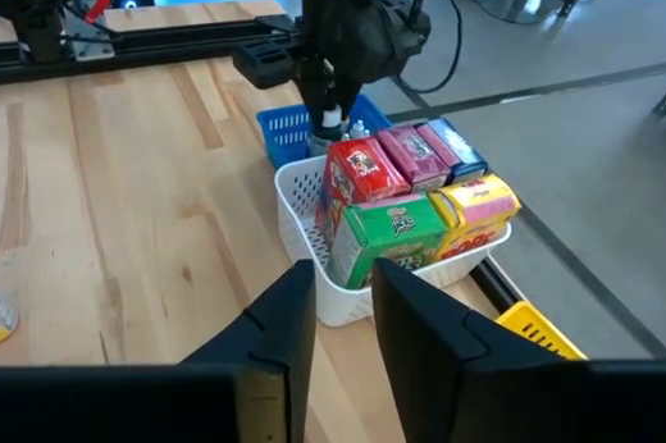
Looking down the gripper's axis, the fingertips are behind the blue bin at 284,122 by 41.6 centimeters.
Relative to the jaws, the side-to-side position of the blue bin at 284,122 is 4.4 centimeters left.
